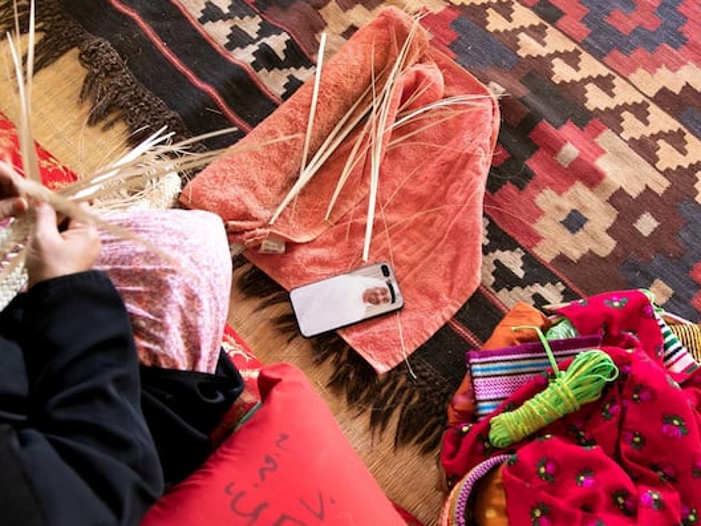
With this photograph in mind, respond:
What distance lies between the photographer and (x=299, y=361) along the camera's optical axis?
1.40 metres

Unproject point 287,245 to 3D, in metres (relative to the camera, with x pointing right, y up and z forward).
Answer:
(-0.13, 0.04, 1.46)

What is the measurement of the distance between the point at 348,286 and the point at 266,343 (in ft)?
0.66

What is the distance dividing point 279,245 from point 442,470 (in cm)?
54

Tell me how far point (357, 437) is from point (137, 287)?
55cm

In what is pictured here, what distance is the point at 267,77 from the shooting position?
5.41 ft

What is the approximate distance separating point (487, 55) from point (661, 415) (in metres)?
0.95

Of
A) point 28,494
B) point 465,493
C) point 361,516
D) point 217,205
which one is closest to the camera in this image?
point 28,494

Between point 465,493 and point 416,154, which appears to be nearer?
point 465,493

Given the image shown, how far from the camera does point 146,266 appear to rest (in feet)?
3.38

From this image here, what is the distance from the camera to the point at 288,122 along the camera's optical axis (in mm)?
1524

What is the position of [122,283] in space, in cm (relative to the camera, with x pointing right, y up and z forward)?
(-33, -3, 103)

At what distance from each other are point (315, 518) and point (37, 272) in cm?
45

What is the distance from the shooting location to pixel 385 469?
1.33m

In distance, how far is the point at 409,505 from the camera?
131cm

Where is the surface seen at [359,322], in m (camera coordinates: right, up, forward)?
(0.02, -0.12, 1.41)

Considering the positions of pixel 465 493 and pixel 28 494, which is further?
pixel 465 493

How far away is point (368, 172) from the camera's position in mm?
1534

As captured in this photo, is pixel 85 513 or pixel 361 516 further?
pixel 361 516

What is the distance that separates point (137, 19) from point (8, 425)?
4.05 ft

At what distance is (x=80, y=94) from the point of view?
1.60 metres

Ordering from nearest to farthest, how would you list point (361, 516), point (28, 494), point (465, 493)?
point (28, 494) < point (361, 516) < point (465, 493)

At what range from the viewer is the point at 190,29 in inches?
66.1
